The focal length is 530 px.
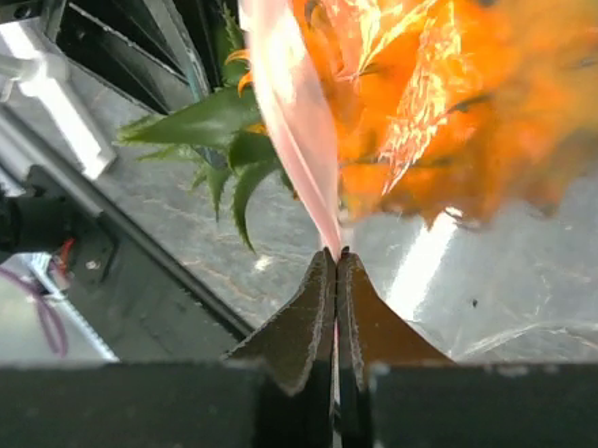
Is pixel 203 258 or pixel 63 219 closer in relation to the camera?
pixel 203 258

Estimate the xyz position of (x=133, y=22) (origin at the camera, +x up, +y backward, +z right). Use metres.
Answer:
(0.076, -0.201, -0.062)

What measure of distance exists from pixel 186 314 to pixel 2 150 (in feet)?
1.352

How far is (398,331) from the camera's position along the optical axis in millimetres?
90

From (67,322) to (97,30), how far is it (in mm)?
509

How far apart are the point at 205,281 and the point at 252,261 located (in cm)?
6.0

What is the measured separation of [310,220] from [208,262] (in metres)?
0.121

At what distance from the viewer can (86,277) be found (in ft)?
2.013

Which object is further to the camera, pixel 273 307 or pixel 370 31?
pixel 273 307

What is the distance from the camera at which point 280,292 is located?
1.504 feet

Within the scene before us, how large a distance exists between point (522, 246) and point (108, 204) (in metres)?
0.448

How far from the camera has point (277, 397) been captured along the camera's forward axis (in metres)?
0.041

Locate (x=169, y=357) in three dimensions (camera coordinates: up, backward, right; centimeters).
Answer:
(-12.9, -53.7, -12.5)

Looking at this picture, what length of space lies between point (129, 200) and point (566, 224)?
0.435 meters

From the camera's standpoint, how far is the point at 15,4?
193mm

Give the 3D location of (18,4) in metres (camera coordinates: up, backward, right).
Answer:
(0.079, -0.194, -0.100)

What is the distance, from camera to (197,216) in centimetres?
51.9

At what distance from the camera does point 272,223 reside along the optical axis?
465 mm

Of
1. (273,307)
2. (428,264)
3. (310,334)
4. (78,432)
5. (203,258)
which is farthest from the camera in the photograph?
(203,258)

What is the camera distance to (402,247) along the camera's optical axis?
390 millimetres

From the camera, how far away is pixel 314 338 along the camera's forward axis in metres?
0.089

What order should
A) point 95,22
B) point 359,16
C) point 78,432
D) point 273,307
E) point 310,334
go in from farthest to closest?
point 273,307
point 95,22
point 359,16
point 310,334
point 78,432

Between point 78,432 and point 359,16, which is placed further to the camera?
point 359,16
